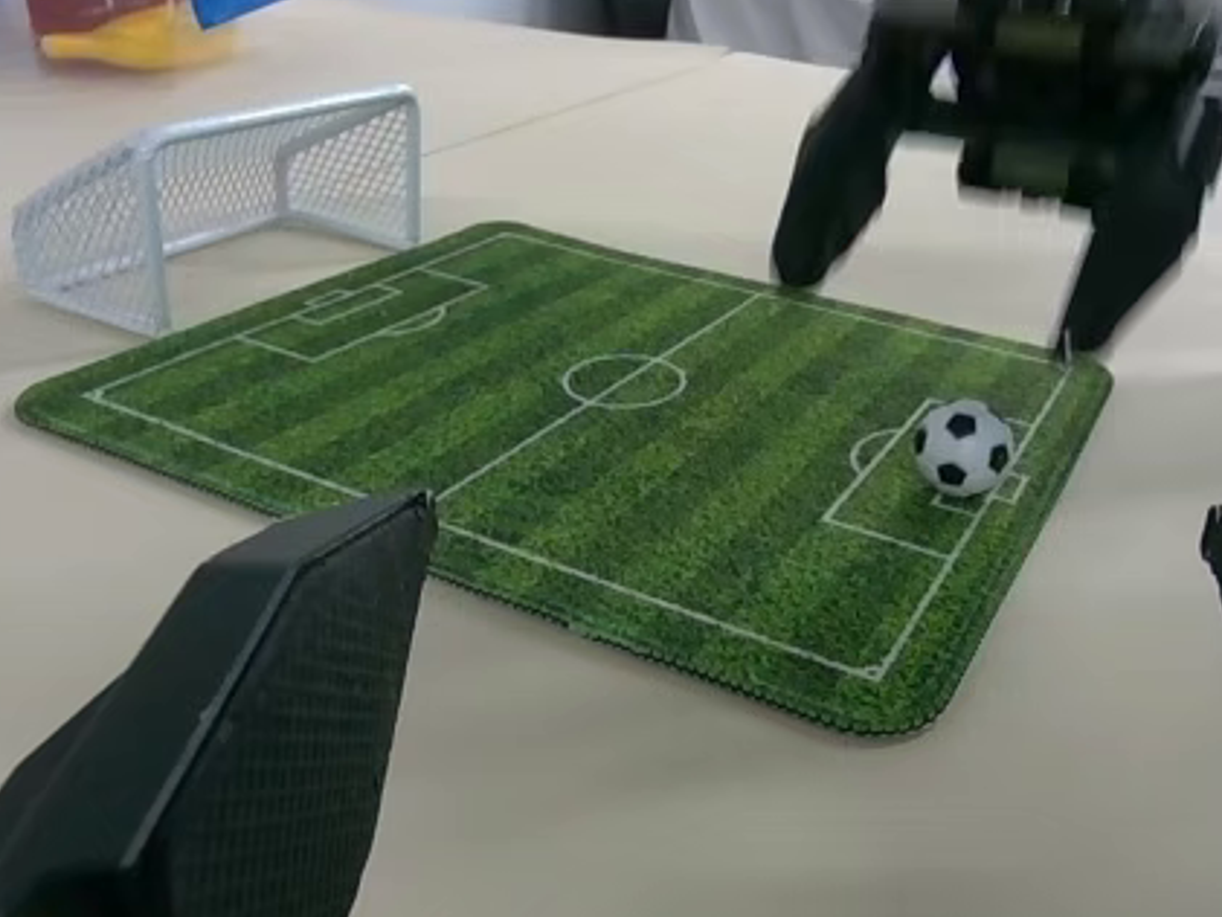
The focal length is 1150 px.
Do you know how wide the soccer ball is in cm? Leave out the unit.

2.4

